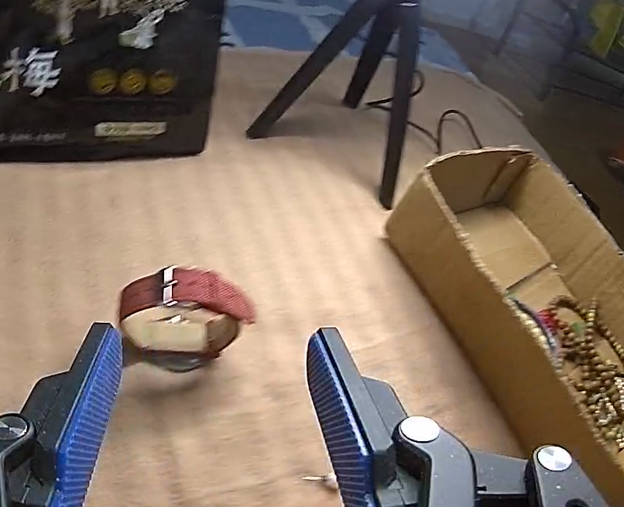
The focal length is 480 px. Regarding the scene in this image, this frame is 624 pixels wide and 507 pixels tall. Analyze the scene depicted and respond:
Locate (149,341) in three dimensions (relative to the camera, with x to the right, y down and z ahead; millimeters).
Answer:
(-81, 46, 230)

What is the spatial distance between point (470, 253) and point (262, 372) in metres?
0.135

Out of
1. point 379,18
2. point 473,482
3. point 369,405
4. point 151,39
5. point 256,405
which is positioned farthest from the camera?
point 379,18

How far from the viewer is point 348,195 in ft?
1.213

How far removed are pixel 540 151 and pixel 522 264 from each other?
0.906 ft

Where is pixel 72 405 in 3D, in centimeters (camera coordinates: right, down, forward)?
(-4.4, 3.0, 7.9)

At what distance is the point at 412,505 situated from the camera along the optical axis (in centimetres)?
7.3

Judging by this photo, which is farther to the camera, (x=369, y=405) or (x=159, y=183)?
(x=159, y=183)

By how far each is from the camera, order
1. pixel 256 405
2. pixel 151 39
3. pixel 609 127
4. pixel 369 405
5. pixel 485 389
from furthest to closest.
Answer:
pixel 609 127, pixel 485 389, pixel 151 39, pixel 256 405, pixel 369 405

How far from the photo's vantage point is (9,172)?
26.7cm

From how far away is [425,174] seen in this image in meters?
0.303

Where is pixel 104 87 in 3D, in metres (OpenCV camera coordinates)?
(-0.131, -0.108, 0.273)

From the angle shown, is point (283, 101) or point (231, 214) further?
point (283, 101)

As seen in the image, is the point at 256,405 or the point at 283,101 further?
the point at 283,101

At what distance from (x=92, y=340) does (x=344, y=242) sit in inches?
9.63

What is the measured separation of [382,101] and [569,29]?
1.660 meters

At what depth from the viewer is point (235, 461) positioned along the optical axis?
0.700 ft

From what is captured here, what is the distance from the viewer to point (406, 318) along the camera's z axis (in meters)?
0.308

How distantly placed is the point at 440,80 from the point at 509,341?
0.430m

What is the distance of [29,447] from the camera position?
0.068 m

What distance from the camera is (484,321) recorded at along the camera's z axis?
277 mm

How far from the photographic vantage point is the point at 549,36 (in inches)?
73.10

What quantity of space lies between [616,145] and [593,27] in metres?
0.531
